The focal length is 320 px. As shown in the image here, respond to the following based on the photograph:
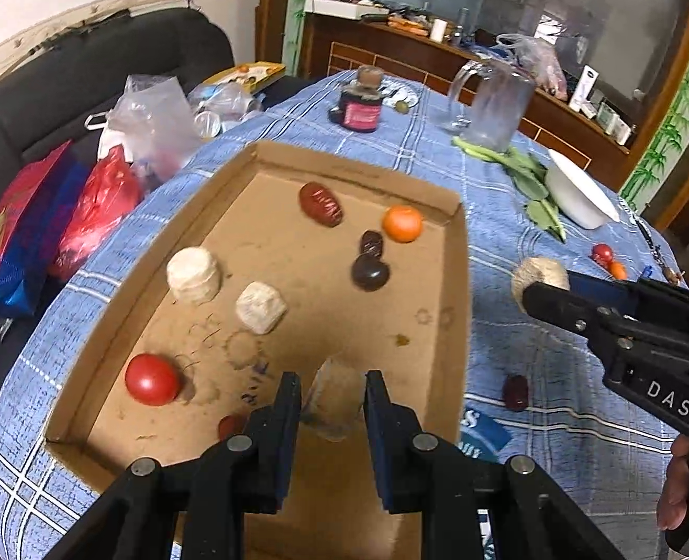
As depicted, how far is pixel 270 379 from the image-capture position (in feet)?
0.59

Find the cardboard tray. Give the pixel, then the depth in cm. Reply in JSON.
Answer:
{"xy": [454, 310], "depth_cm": 21.3}

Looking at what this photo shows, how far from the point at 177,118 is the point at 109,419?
25.85 inches

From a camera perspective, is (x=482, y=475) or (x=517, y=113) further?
(x=517, y=113)

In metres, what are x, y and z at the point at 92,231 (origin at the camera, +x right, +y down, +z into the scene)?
(-0.463, -0.097, 0.456)

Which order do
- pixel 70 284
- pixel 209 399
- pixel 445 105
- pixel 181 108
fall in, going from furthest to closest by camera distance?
pixel 181 108 > pixel 445 105 > pixel 70 284 > pixel 209 399

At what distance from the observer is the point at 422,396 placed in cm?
19.2

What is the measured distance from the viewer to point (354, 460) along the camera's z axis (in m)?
0.16

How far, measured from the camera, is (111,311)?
153 mm

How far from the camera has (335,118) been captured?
39.0cm

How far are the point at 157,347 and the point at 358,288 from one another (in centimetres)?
14.6

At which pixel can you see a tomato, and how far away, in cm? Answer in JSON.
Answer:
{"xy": [152, 380], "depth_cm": 14.2}

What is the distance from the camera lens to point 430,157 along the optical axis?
0.39 m

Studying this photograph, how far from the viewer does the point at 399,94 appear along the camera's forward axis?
50.4cm

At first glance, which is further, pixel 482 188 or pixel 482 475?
pixel 482 188

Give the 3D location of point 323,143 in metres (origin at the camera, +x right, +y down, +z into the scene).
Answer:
(-0.023, -0.160, 0.351)

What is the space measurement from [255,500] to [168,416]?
0.419ft

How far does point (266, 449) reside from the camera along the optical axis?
0.234 ft

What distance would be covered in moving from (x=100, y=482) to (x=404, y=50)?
3.791 feet
